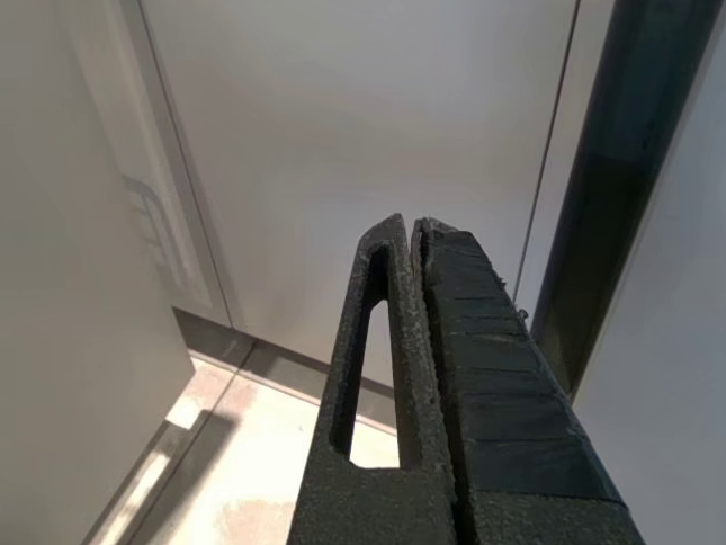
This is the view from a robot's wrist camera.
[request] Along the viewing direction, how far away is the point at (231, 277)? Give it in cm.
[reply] 74.7
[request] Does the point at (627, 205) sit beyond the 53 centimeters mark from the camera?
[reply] no
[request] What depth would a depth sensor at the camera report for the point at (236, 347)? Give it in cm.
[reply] 91.7
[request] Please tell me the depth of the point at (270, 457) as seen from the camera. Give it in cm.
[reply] 83.3
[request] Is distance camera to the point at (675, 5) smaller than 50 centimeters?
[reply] yes
